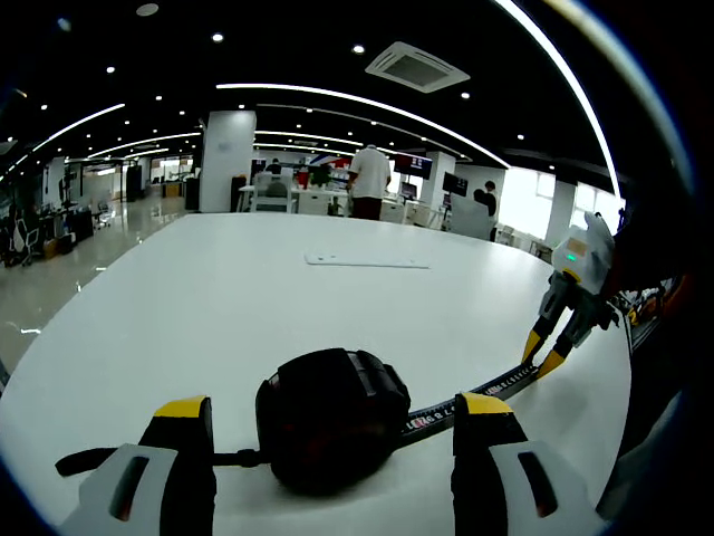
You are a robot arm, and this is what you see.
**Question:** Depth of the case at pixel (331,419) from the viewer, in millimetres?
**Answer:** 91 mm

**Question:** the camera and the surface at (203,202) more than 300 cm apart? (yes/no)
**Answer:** yes

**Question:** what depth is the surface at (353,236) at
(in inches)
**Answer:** 25.9 in

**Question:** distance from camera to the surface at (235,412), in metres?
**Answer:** 0.144 m

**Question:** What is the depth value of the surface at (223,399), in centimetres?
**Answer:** 15.2 cm

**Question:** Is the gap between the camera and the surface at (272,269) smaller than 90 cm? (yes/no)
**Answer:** yes

